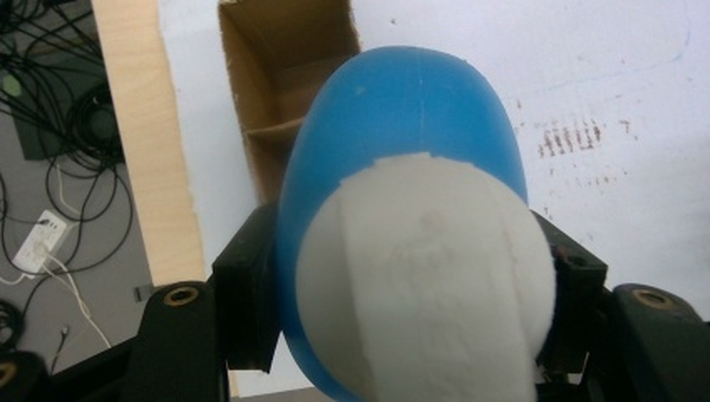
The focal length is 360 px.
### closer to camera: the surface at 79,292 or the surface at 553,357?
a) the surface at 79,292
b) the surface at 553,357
b

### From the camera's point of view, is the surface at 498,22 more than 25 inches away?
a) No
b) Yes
a

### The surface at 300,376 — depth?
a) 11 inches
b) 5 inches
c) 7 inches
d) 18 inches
d

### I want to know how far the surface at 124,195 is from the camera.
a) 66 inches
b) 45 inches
b

